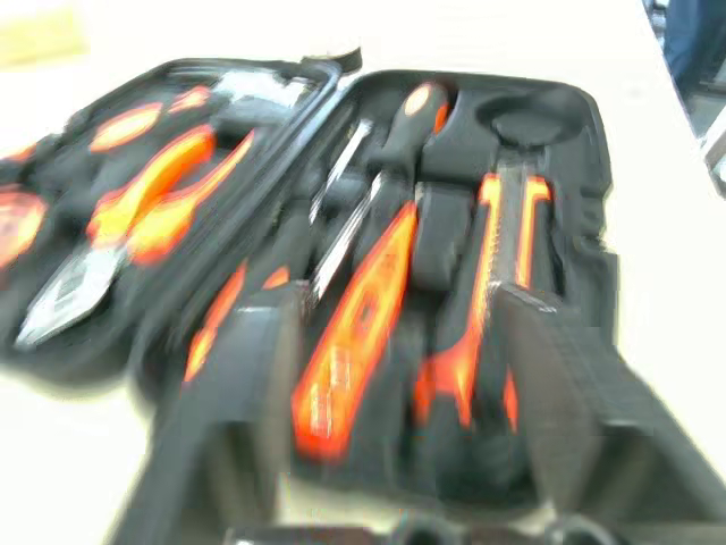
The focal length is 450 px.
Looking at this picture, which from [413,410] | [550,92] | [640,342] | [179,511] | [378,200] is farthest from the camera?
[550,92]

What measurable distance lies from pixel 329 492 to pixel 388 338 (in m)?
0.048

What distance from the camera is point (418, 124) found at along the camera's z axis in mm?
233

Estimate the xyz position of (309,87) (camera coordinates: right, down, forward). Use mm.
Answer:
(-33, -114, 272)

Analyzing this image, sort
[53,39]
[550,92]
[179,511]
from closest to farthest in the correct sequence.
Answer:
[179,511], [550,92], [53,39]

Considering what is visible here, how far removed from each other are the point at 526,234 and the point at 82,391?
0.166 metres

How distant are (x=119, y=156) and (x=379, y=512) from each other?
21.4cm

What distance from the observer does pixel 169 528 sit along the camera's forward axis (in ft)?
0.247

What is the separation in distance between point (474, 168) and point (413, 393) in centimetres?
12.0

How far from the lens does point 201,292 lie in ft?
0.517

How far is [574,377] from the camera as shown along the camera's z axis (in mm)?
90

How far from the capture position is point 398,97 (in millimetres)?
264

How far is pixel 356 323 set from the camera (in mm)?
144

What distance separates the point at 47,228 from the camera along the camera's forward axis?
0.187m

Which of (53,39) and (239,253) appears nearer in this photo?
(239,253)

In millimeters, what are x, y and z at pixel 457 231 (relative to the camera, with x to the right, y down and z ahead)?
(37, -17, 175)

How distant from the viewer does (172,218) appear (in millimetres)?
184

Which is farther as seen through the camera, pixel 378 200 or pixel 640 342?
pixel 378 200

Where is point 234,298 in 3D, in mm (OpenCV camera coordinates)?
(-45, 8, 155)

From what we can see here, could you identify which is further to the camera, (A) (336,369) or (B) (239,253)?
(B) (239,253)

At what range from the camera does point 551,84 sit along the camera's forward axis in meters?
0.235

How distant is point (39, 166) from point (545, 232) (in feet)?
0.811

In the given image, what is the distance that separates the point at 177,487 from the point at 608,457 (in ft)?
0.271
